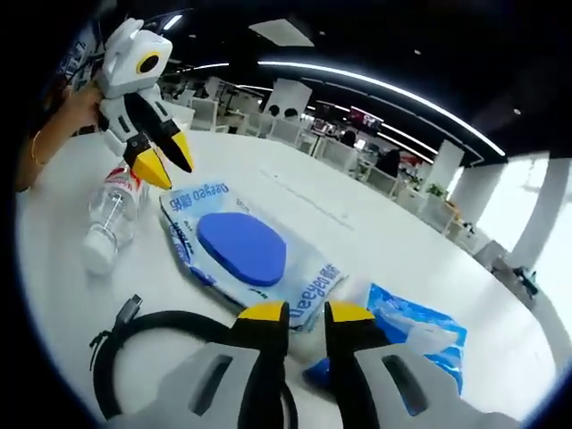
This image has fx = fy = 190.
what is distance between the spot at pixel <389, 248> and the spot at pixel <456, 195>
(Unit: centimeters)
around 464 cm
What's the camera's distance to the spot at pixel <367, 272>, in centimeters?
around 27 cm
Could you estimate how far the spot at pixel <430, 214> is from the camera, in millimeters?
around 2295 mm
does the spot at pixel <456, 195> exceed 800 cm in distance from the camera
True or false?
false
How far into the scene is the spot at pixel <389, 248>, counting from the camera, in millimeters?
around 380 mm
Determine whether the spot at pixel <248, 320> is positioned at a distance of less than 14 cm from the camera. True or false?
true
